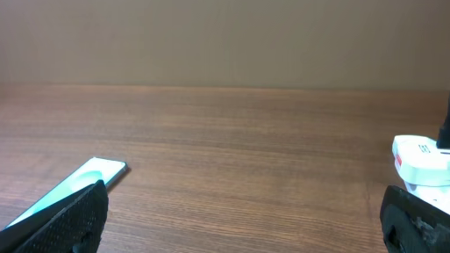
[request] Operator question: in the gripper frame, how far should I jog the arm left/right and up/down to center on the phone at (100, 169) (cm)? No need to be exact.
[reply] In the gripper's own frame, pointing the fingers straight at the phone at (100, 169) calls for a shift of 21 cm to the left and 19 cm down.
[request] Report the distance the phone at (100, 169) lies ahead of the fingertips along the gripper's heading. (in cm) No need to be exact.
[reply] Along where the gripper points, the separation between its tips and the phone at (100, 169) is 25 cm.
